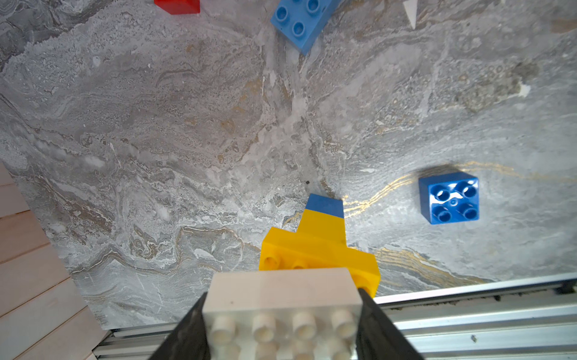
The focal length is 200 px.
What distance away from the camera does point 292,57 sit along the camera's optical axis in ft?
0.565

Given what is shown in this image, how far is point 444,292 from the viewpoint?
0.192 m

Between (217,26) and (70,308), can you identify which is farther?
(70,308)

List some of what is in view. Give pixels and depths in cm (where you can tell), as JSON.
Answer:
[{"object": "half-built spoon", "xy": [315, 242]}, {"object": "tabletop", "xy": [156, 124], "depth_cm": 22.3}]

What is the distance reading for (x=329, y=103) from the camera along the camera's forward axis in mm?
174

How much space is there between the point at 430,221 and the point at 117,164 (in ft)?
1.119

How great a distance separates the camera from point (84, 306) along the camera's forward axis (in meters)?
0.383

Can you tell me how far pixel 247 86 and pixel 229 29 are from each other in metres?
0.047

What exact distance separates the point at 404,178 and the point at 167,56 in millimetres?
248

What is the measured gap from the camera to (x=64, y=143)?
26.7 centimetres

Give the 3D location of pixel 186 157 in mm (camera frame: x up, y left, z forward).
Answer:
(28, 107, 224)

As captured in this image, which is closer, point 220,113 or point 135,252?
point 220,113

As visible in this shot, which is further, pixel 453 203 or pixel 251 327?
pixel 453 203

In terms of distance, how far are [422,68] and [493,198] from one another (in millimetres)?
112

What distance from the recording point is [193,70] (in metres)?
0.197

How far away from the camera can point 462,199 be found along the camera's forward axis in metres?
0.152

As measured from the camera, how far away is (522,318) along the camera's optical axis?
17.8 cm

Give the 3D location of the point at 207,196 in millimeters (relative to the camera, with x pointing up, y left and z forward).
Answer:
(-13, 87, 230)
